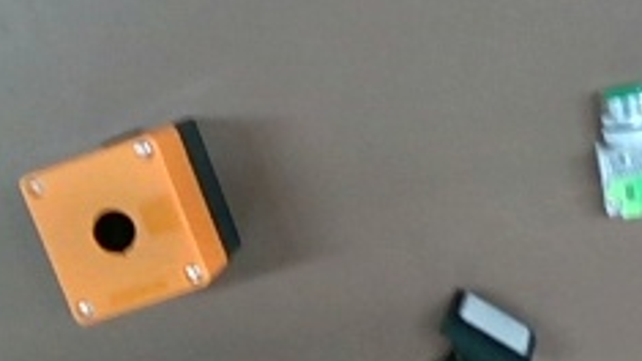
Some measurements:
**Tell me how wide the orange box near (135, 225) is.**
Around 8.7 cm, I'd say.

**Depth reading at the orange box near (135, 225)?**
The depth is 51.6 cm.

